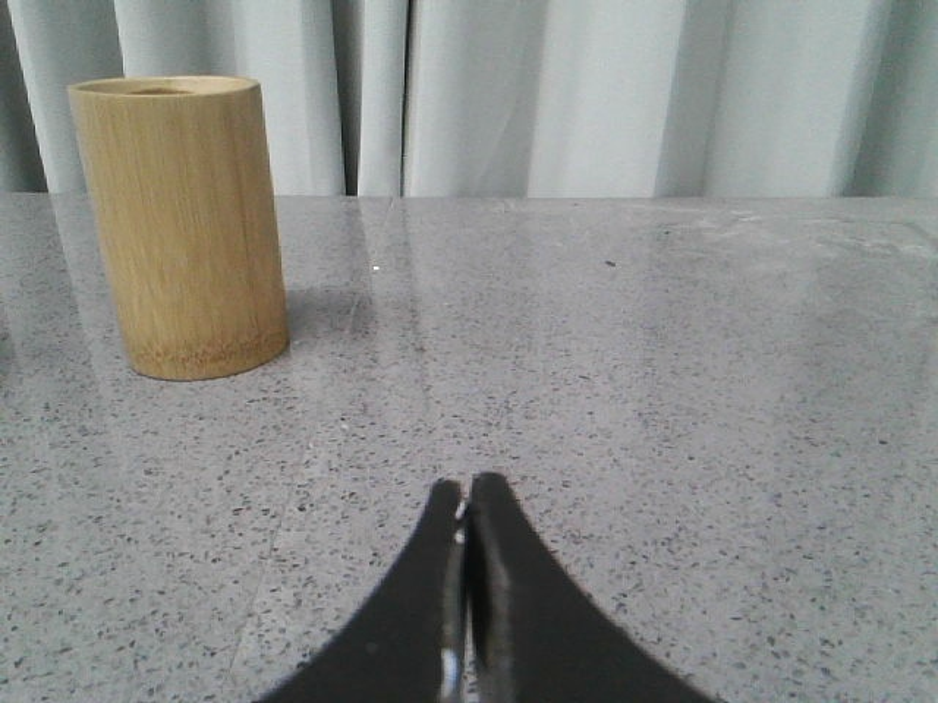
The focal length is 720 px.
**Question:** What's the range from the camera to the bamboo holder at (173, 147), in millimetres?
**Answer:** 293mm.

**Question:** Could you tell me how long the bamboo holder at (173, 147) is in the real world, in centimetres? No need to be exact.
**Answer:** 15cm.

